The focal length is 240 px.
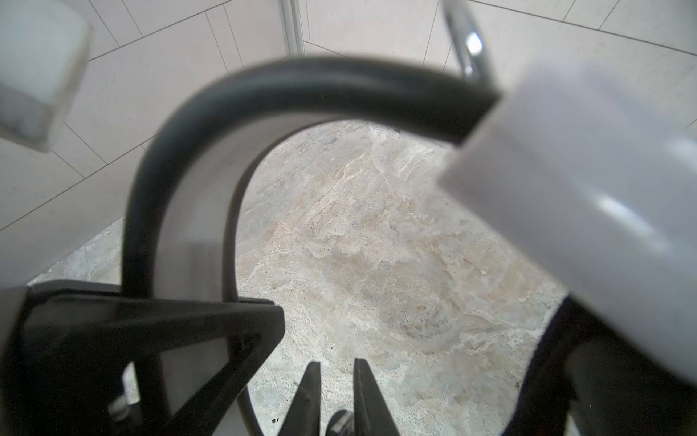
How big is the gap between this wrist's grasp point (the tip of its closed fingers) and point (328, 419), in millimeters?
224

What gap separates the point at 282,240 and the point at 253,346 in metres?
0.282

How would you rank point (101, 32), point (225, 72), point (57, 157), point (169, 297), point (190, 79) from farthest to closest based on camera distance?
point (225, 72) > point (190, 79) > point (57, 157) > point (101, 32) > point (169, 297)

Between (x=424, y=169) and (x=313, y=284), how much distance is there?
28.0cm

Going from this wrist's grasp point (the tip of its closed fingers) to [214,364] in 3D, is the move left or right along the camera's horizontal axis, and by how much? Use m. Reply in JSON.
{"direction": "left", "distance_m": 0.047}

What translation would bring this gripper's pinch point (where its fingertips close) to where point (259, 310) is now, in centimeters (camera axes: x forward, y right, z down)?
(1.1, -3.2, -2.0)

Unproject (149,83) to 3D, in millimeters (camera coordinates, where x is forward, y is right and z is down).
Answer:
(410, -312, -238)

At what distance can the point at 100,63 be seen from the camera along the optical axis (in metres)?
0.356

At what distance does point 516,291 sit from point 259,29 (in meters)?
0.640

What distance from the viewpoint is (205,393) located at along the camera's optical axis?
0.301 feet

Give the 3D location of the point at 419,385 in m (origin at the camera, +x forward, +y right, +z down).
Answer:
(0.283, 0.097, 0.163)

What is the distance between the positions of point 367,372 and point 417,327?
25.7 centimetres

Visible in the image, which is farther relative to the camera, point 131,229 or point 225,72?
point 225,72

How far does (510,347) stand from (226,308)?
1.128ft

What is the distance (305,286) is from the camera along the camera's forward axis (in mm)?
345

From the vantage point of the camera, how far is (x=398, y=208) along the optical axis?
0.405 meters

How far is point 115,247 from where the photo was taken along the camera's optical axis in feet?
1.265

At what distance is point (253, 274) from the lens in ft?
1.171

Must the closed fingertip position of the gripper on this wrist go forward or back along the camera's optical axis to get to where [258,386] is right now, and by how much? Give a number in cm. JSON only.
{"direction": "forward", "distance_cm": 19.4}

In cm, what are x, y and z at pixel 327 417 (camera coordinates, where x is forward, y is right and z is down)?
(27.1, -0.9, 18.9)

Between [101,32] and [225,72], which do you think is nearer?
[101,32]

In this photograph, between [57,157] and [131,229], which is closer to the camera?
[131,229]

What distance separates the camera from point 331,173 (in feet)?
1.470

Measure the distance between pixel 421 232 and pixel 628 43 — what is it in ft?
0.973

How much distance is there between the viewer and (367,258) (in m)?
0.362

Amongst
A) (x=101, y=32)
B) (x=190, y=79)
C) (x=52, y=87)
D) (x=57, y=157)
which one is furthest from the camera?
(x=190, y=79)

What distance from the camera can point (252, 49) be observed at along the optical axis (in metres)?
0.512
